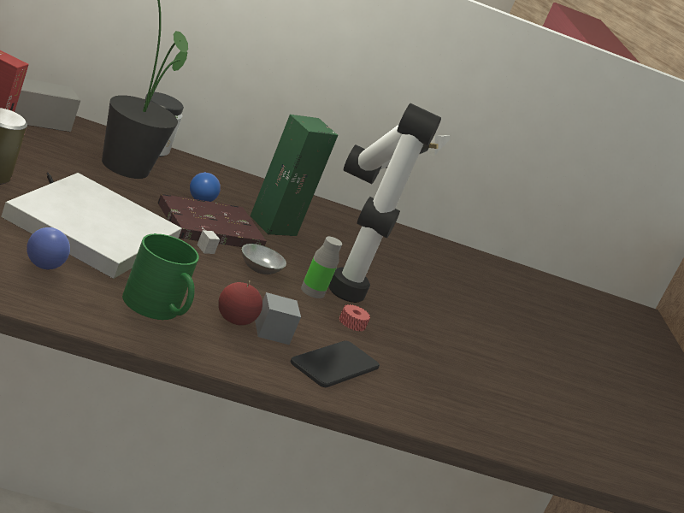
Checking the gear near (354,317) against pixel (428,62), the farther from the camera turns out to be pixel (428,62).
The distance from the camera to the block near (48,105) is 2.41 metres.
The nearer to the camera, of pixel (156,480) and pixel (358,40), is pixel (358,40).
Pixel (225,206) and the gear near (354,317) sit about 0.37 metres from each other.
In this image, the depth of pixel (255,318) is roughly 2.02 metres.
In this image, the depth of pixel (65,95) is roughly 2.42 metres.
